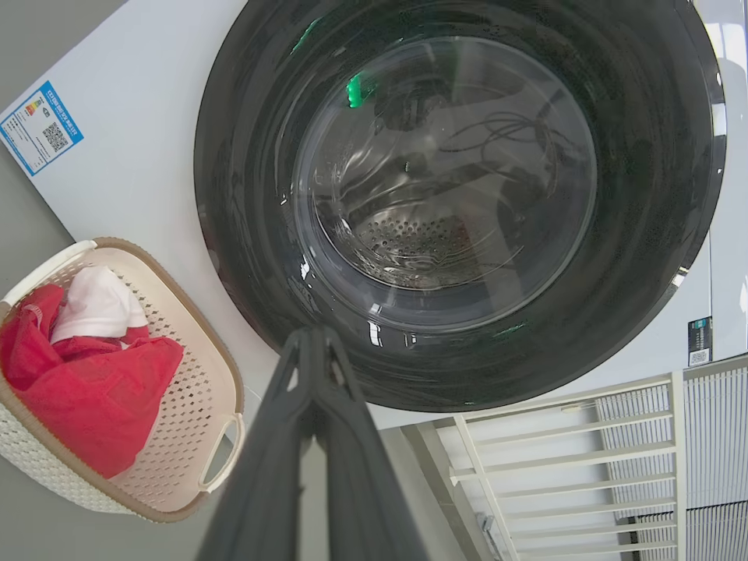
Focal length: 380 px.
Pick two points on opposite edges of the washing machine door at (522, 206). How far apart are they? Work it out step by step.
Physical size: about 45.0 cm
Edge pixels: (199, 206), (714, 206)
Apparent size = 714 - 199 = 515 px
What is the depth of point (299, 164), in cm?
39.3
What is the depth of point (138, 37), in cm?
35.2
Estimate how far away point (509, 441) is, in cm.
131.9
